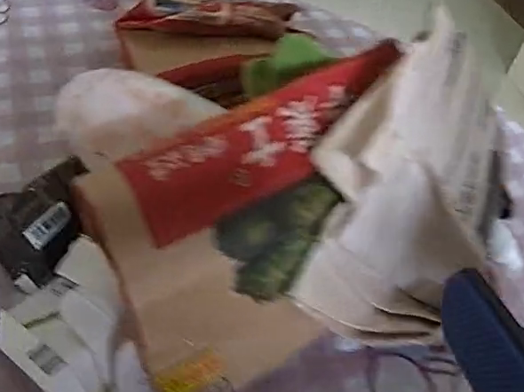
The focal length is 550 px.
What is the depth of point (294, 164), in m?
0.180
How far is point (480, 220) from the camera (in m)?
0.223
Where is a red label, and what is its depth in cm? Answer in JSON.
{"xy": [245, 153], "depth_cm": 17.5}
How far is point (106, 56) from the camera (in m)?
0.332
